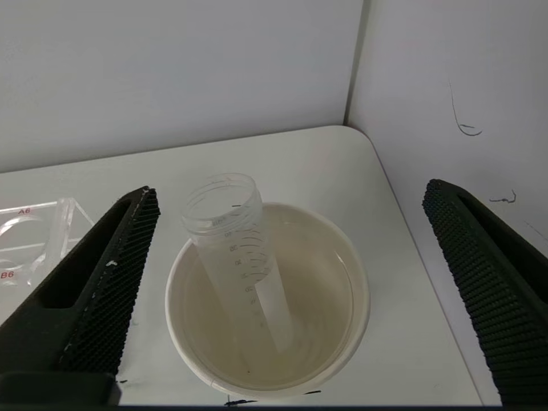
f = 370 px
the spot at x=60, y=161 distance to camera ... 31.2cm.
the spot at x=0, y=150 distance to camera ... 29.3cm.
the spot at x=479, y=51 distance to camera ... 15.6cm.
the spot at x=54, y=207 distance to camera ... 19.3cm.
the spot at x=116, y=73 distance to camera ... 26.0cm.
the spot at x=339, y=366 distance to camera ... 12.7cm.
